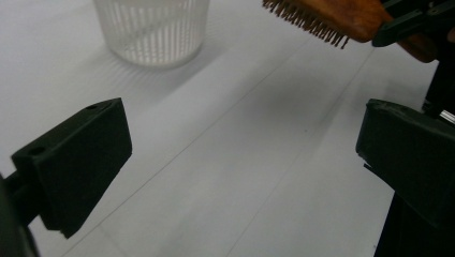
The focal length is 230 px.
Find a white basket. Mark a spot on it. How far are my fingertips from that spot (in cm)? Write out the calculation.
Where the fingertips would meet: at (237, 118), depth: about 10.8 cm
White basket: at (153, 29), depth: about 22.9 cm
Forward = object depth - fingertip depth = 22.9 - 10.8 = 12.1 cm
Right of the fingertips: about -7.7 cm
Down from the fingertips: about -9.4 cm
Distance = sqrt(forward^2 + right^2 + down^2) = sqrt(12.1^2 + (-7.7)^2 + (-9.4)^2) = 17.1 cm
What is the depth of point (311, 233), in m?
0.216
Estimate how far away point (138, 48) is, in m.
0.249
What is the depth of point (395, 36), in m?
0.224
